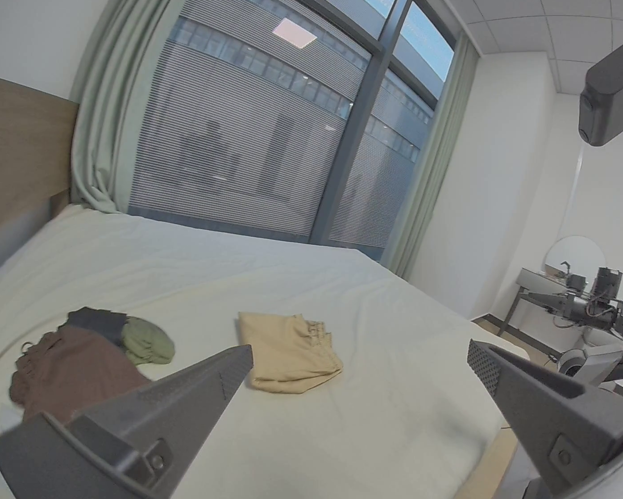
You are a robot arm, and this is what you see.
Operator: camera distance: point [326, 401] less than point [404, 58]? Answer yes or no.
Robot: yes
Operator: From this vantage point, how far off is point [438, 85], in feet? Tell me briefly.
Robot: About 6.0 feet.
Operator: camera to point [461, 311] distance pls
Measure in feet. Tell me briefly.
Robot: Somewhere near 5.7 feet.
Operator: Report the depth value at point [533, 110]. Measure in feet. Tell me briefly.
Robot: Roughly 4.1 feet.
